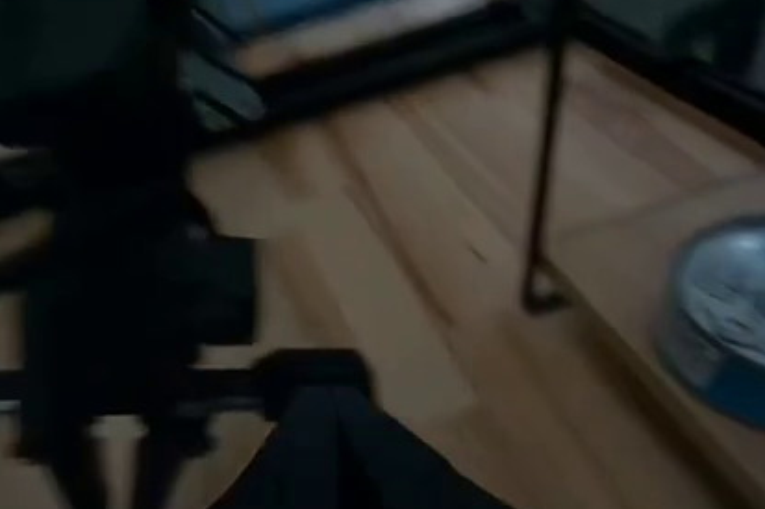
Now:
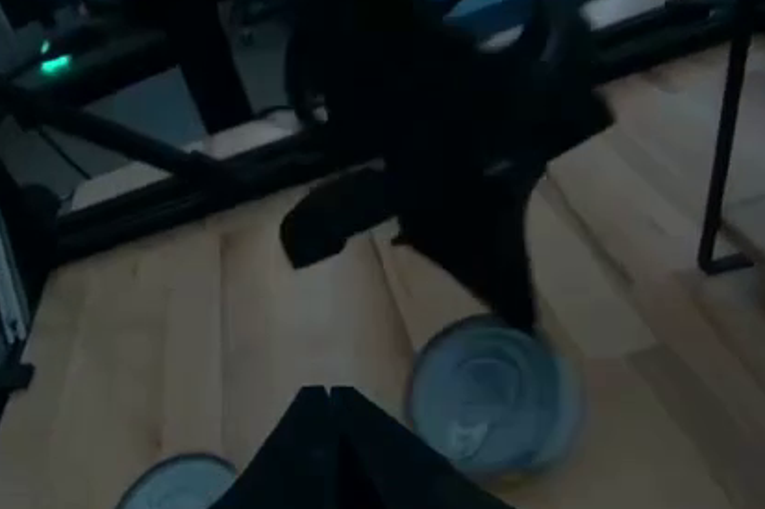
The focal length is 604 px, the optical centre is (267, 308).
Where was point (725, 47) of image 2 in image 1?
[541, 51]
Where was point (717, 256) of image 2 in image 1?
[539, 291]
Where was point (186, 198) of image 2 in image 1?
out of view
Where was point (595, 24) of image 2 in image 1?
[419, 19]
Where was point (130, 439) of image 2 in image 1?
out of view
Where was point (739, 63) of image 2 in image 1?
[557, 71]
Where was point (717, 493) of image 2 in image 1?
out of view
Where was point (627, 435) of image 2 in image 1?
out of view
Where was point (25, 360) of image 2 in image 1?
out of view
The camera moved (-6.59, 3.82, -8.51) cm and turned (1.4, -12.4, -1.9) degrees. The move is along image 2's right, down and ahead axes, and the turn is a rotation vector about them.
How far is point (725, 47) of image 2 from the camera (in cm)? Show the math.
Match in image 1: (541, 51)
Lens distortion: small
Without the rotation = (541, 51) rotated by (-1.4, 12.4, 1.9) degrees = (724, 47)
Parallax in x = 724 − 725 = -1 px, too small to triangulate
Depth ≈ 54.4 cm
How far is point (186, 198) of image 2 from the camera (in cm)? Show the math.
Match in image 1: out of view, so can't triangulate
Depth ≈ 63.3 cm
